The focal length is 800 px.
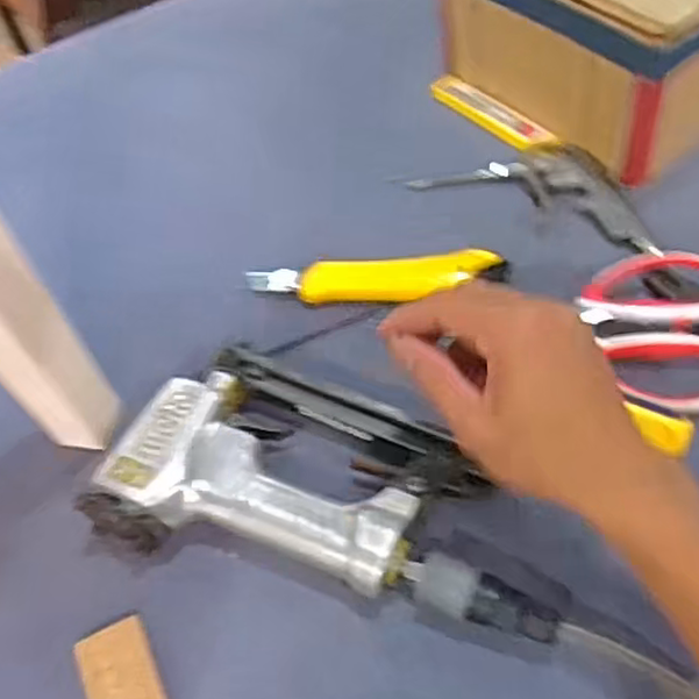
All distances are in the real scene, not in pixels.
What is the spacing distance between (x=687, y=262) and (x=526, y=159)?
0.15m

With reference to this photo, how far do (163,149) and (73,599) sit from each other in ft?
1.23

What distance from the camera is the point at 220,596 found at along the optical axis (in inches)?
17.59

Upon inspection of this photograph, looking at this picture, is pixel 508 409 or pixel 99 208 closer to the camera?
pixel 508 409

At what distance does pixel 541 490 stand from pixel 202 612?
0.673 feet

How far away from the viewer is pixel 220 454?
462mm

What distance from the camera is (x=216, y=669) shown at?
0.42 meters

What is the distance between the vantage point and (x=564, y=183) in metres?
0.58

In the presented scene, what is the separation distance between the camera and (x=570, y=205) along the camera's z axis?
1.868 feet

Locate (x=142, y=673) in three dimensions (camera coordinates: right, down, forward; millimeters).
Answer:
(-104, 164, 422)

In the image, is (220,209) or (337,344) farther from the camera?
(220,209)

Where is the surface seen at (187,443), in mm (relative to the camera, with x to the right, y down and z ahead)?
(-90, 53, 460)

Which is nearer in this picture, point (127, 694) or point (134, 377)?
point (127, 694)

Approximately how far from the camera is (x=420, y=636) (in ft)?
1.38

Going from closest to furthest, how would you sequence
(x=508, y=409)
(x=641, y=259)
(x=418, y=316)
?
(x=508, y=409) < (x=418, y=316) < (x=641, y=259)

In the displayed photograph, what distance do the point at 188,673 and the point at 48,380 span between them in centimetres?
17.1

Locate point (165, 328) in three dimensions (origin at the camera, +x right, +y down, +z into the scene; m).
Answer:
(-0.126, -0.015, 0.559)

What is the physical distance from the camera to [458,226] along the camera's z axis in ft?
1.92

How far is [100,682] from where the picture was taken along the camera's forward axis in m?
0.42

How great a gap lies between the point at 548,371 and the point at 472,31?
15.49 inches

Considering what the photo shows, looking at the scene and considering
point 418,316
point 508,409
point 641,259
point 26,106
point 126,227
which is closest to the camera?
point 508,409

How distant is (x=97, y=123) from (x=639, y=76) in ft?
1.46

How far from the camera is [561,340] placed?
344 millimetres
